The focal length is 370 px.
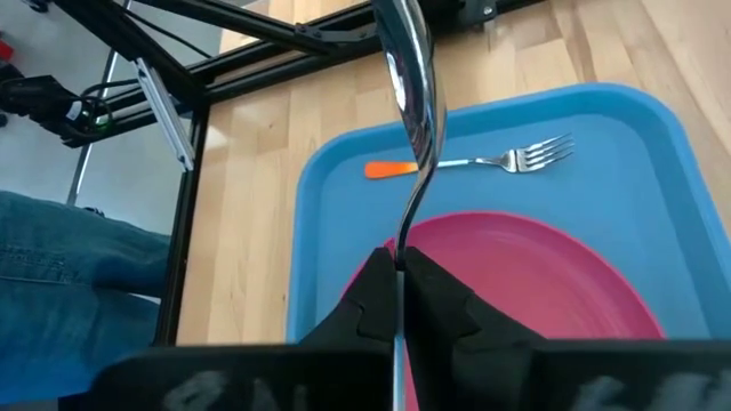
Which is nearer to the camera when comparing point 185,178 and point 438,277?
point 438,277

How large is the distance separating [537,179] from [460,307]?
12.25 inches

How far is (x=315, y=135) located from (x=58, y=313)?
0.629m

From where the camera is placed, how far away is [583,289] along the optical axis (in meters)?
0.280

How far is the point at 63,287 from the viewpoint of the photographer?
71.6 centimetres

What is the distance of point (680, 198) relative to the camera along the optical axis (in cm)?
28.8

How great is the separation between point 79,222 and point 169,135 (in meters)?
0.502

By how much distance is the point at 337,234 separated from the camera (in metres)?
0.396

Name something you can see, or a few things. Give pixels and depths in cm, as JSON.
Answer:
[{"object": "spoon", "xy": [408, 103], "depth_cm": 8.8}]

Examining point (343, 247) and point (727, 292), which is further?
point (343, 247)

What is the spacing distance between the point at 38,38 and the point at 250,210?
11.003 ft

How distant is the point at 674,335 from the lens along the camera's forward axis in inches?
10.42

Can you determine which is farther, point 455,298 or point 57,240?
point 57,240

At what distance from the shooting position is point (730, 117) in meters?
0.304

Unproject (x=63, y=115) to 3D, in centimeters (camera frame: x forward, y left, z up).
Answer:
(56.9, 46.7, 13.8)

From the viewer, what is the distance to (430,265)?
90 mm

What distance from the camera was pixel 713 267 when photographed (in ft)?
0.856

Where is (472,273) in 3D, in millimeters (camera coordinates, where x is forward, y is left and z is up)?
(320, -93, -59)
